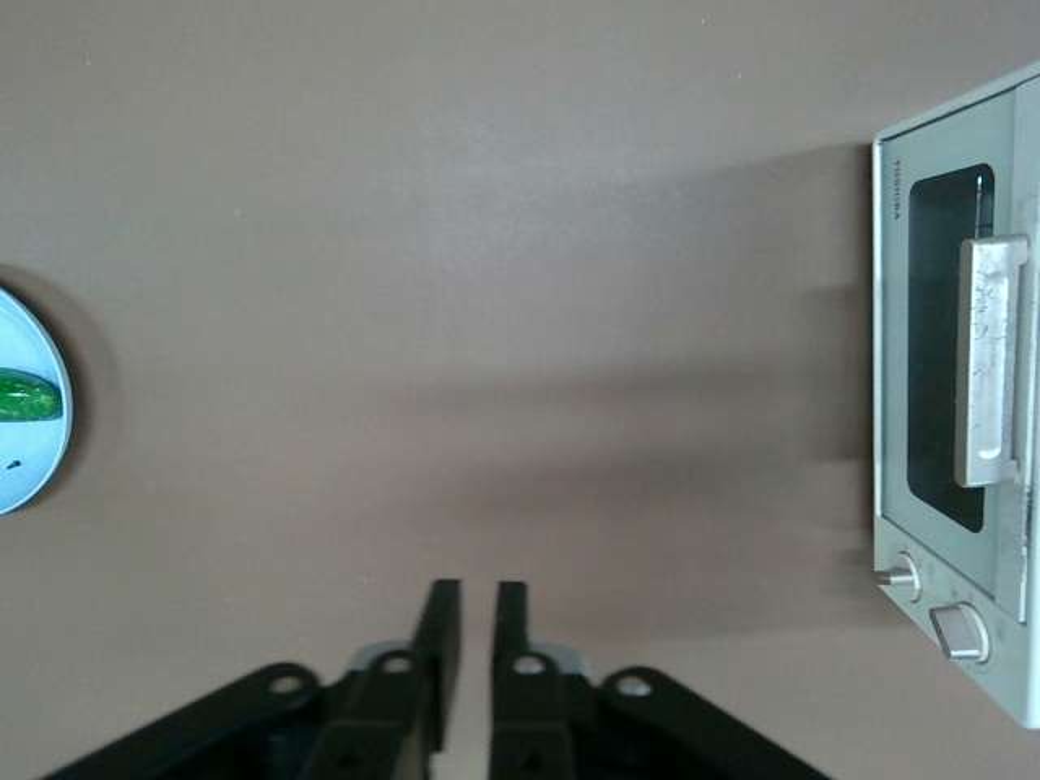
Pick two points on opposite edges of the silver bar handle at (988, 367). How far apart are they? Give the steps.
True size ~ 13.1 cm
Edges: (983, 484), (995, 237)
Size in the image = sqrt((995 - 983)**2 + (484 - 237)**2) = 247 px
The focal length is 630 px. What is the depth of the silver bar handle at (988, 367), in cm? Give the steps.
Distance = focal length * true size / size in the image = 630 * 13.1 / 247 = 33.4 cm
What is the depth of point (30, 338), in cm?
53.4
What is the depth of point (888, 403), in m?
0.490
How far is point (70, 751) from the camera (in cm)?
62.1
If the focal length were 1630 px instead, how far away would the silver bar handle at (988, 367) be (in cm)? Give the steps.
Distance = focal length * true size / size in the image = 1630 * 13.1 / 247 = 86.4 cm
